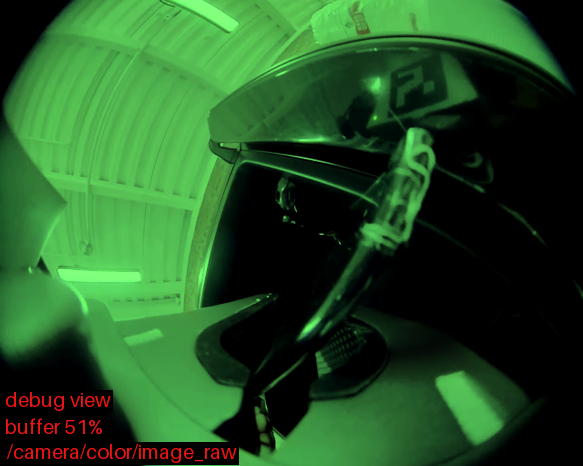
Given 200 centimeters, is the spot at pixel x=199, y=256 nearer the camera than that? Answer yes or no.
yes

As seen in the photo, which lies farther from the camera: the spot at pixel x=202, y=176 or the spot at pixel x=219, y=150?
spot at pixel x=202, y=176

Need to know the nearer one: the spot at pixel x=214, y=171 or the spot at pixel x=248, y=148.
spot at pixel x=248, y=148

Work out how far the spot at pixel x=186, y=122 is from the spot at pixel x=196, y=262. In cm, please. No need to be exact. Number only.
167

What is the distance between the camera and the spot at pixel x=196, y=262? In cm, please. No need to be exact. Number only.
133

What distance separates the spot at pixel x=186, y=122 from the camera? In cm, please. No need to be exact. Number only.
114

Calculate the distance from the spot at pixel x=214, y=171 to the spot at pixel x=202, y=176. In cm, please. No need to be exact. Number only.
58

